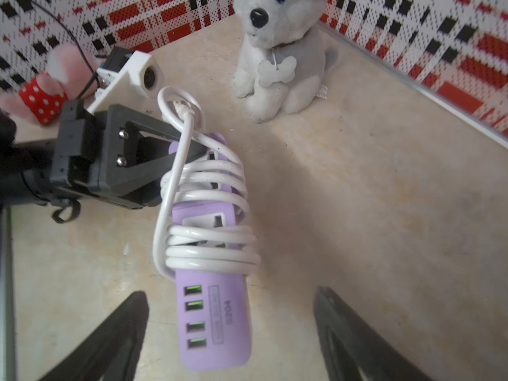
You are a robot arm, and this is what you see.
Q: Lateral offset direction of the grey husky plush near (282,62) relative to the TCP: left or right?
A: right
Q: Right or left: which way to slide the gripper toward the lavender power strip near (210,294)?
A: left
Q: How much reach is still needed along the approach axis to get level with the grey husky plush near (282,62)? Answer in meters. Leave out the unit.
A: 0.273
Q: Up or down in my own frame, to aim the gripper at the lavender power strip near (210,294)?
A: down
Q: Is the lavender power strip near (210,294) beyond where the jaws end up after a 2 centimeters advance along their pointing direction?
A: Yes.
